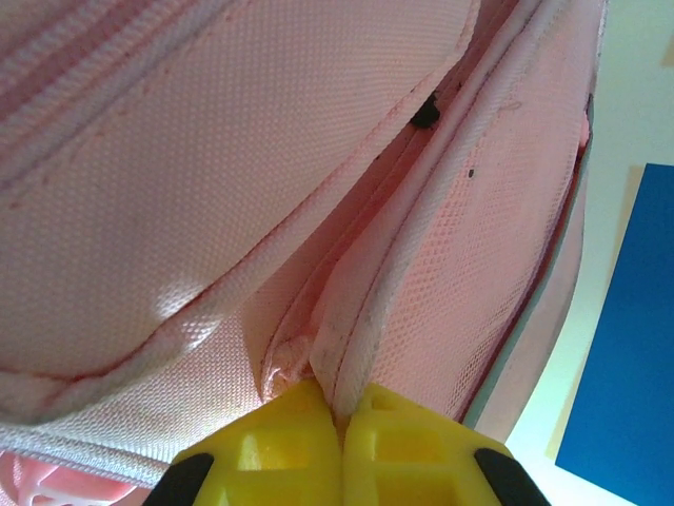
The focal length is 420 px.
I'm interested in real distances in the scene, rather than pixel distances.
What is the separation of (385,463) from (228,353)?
0.042m

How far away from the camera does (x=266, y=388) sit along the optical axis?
0.316 feet

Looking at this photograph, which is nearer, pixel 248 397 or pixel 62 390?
pixel 62 390

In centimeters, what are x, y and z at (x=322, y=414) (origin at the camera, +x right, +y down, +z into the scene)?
(-0.3, 3.0, 7.6)

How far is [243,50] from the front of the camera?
2.51 inches

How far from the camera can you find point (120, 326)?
0.219 ft

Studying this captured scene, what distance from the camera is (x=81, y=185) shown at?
0.057 m

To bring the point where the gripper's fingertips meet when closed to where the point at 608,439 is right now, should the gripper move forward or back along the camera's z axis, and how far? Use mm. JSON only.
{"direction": "forward", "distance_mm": 446}

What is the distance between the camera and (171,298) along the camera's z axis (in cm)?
7.1

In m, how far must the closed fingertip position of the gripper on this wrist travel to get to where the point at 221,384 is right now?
0.028

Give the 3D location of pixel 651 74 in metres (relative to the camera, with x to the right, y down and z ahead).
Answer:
(0.388, -0.220, 0.507)

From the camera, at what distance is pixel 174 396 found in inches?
3.25

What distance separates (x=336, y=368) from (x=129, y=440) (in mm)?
42

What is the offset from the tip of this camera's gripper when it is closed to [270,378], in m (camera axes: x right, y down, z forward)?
(-0.017, -0.006, 0.002)

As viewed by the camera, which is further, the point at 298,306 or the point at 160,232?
the point at 298,306

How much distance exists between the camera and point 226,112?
0.066 m

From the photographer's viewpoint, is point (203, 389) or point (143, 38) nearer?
point (143, 38)

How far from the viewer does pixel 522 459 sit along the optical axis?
60.1 cm

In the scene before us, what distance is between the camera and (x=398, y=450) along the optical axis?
72 millimetres

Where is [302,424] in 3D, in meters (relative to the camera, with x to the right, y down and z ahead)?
(-0.006, 0.030, 0.072)

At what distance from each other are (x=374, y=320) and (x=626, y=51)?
2.067ft

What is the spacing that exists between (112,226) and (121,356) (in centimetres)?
2.3

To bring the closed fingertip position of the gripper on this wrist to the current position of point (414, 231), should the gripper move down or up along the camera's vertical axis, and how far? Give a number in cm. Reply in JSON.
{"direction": "up", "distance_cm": 3.9}

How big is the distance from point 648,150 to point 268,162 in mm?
602

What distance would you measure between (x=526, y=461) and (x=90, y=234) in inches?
27.29
